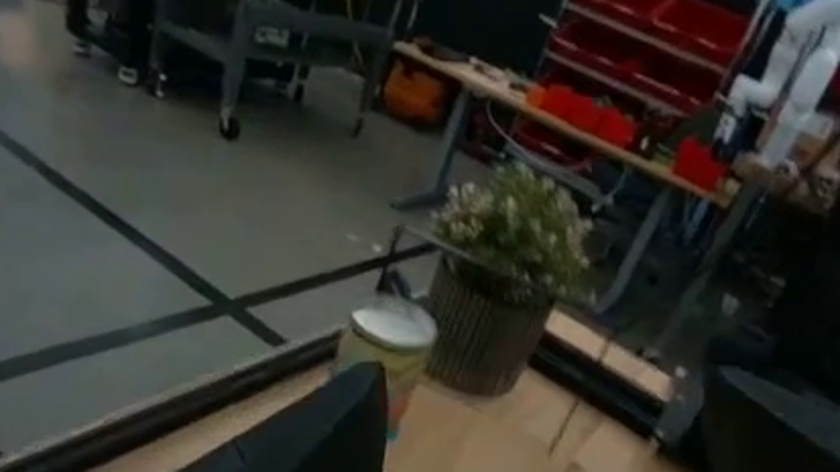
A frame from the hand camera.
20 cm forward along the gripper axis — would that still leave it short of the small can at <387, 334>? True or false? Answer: True
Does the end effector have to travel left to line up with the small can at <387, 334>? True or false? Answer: True
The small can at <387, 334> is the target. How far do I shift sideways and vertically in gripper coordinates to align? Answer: Left: 9.2 cm and down: 14.1 cm
